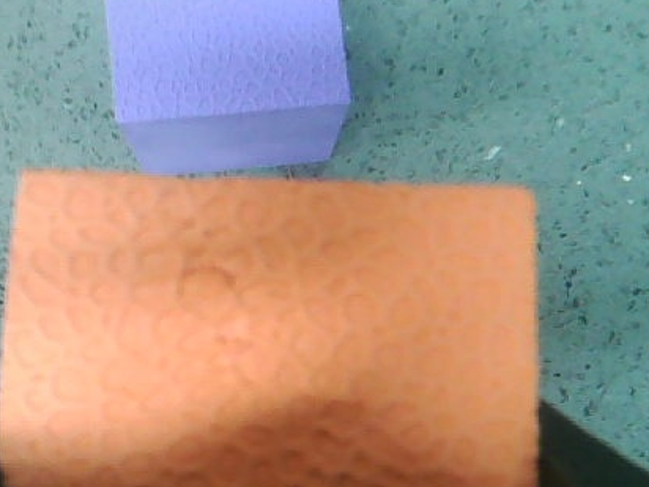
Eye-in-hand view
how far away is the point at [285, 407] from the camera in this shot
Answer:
8.5 centimeters
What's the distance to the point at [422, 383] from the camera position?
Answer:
8.7 centimeters
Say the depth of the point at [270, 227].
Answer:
8.7 centimeters
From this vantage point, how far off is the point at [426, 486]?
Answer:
8.5 centimeters
